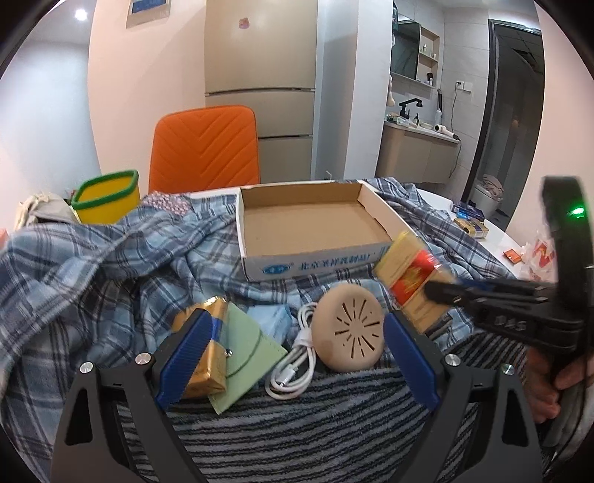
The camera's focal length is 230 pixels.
Distance from camera: which is greater, pixel [361, 221] or pixel [275, 407]?
a. pixel [275, 407]
b. pixel [361, 221]
b
I'd like the distance from the camera to pixel [422, 84].
a. 564mm
b. 884mm
c. 2175mm
d. 1387mm
d
Determine whether pixel [447, 152] is located at a distance greater than 3000mm from the camera.
a. Yes
b. No
b
Am I right that pixel [453, 294] is closer to the camera than pixel [182, 83], or not?
a. No
b. Yes
b
What's the distance from my viewpoint to pixel [382, 161]?
a. 2465mm
b. 1411mm
c. 4308mm
d. 807mm
b
